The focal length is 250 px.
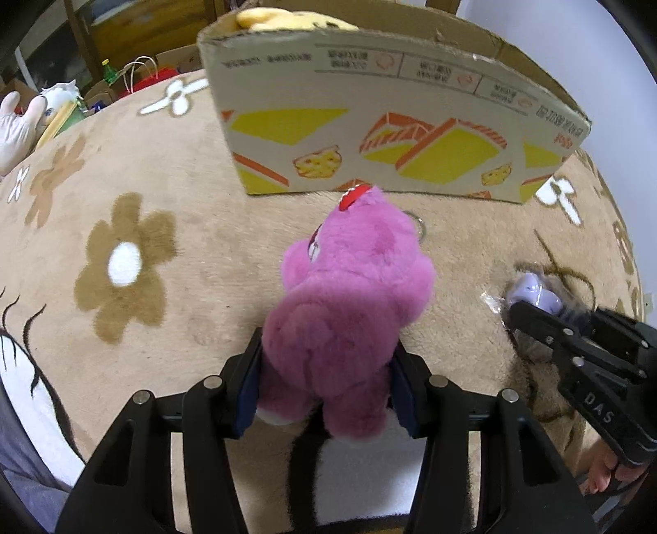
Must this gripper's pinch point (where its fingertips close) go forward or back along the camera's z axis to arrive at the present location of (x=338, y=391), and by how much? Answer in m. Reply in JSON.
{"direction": "back", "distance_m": 0.045}

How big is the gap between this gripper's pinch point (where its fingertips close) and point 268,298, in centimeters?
3.7

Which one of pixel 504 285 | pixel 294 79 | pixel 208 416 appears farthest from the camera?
pixel 504 285

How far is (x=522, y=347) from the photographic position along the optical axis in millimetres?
129

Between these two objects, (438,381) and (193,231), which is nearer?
(438,381)

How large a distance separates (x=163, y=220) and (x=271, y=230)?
8.2 centimetres

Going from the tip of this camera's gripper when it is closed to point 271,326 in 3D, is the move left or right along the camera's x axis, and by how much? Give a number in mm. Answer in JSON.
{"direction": "left", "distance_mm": 20}

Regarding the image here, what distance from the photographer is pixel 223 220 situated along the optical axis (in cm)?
15.3

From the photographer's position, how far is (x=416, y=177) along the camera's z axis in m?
0.150

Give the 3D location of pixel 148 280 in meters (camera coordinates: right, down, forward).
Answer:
(-0.116, 0.008, 0.138)

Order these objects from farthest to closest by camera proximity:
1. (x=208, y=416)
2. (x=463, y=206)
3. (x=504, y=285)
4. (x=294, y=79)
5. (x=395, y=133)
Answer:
(x=463, y=206)
(x=504, y=285)
(x=395, y=133)
(x=294, y=79)
(x=208, y=416)

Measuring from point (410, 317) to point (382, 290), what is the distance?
20mm

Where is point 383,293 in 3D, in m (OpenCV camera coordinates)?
(0.023, 0.010, 0.096)

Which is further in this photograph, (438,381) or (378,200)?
(378,200)

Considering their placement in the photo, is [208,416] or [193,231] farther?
[193,231]

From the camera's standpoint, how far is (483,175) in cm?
14.3

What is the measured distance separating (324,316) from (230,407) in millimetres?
44

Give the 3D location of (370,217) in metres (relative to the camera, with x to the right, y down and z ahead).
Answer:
(0.019, -0.021, 0.101)

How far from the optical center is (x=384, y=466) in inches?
4.29

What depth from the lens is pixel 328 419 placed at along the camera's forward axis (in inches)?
3.54

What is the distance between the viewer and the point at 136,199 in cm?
15.8

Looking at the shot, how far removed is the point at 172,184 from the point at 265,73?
4.99 inches

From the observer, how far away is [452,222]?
6.39 inches

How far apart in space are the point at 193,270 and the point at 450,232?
0.170 meters

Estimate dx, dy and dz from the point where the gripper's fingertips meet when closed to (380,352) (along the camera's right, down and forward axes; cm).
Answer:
(2.1, -0.4, -4.3)

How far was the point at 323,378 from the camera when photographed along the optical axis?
8.4 centimetres

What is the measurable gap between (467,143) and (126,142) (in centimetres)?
31.0
